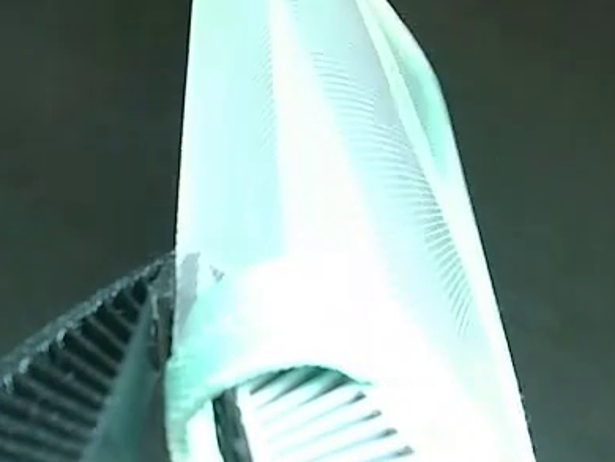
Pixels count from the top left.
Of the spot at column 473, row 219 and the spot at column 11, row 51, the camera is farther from the spot at column 473, row 219.
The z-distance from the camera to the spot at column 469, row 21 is 10.7 inches.
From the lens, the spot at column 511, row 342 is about 12.0 inches away.
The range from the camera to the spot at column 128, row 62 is 9.2 inches.
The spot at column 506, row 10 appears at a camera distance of 10.9 inches.
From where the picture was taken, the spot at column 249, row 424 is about 3.7 inches away.
